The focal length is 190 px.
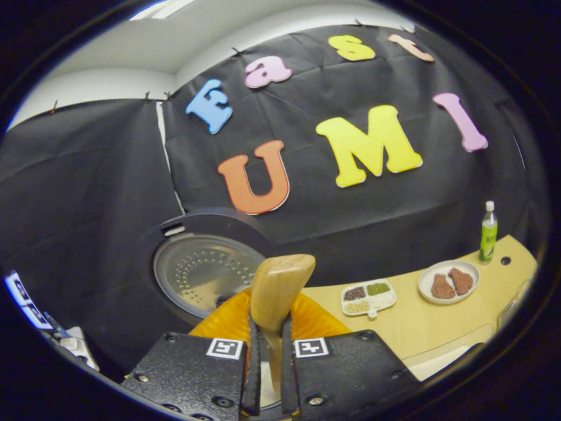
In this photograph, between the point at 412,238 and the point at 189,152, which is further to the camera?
the point at 189,152

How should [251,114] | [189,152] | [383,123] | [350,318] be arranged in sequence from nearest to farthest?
[350,318] → [383,123] → [251,114] → [189,152]

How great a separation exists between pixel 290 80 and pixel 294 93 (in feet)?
0.296

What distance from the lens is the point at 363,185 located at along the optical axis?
643mm

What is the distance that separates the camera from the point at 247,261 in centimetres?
23.6

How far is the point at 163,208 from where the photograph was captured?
831 mm

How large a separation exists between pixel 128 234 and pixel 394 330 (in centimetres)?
107.5

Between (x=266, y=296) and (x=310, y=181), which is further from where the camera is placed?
(x=310, y=181)

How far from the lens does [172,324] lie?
66.2cm

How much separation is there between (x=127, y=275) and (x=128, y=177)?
0.553 m

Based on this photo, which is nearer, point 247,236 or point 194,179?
point 247,236

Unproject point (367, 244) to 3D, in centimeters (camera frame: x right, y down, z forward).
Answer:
(33.9, 14.7, 66.4)

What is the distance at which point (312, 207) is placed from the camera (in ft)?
2.315

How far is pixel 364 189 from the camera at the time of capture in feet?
2.112

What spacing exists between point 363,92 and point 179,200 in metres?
1.078

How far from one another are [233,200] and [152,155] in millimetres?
595

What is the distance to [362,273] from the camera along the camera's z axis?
682 mm

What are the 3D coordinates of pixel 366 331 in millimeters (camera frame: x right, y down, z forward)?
(43, 64, 64)

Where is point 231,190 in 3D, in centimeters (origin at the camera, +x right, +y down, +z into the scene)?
(-21.2, -10.0, 78.9)

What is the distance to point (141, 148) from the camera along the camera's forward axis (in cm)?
78.5

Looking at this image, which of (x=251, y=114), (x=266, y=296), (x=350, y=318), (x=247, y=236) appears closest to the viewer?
(x=266, y=296)

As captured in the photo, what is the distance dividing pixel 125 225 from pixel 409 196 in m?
1.221

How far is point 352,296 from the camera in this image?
51.6 centimetres
